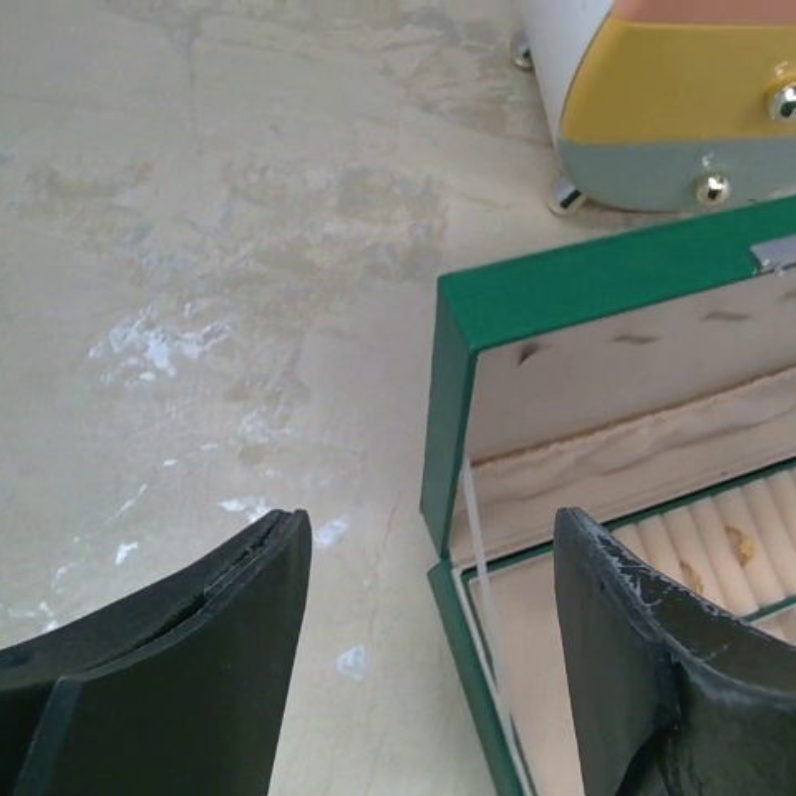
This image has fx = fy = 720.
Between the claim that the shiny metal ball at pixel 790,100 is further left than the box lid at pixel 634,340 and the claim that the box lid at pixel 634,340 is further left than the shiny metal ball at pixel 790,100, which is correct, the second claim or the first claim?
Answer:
the second claim
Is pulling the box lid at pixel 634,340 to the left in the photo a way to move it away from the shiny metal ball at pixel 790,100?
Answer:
yes
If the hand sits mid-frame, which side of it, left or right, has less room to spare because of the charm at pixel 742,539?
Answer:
right
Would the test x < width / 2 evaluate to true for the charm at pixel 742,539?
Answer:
no
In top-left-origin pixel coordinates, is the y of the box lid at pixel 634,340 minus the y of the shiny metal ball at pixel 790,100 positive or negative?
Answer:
positive
